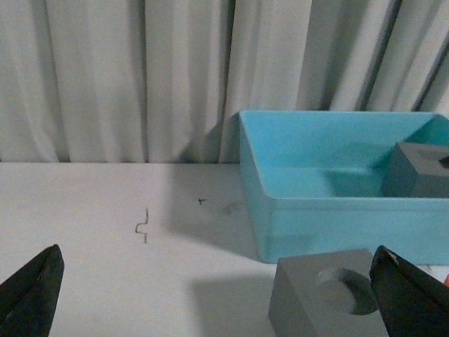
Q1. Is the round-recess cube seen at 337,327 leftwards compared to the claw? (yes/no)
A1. No

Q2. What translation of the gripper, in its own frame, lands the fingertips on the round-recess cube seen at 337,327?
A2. 11.5 cm right, 17.8 cm down and 11.2 cm forward

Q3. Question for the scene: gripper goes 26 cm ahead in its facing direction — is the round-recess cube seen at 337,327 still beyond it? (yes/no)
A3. No

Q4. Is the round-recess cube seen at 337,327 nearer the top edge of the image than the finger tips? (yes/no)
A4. No

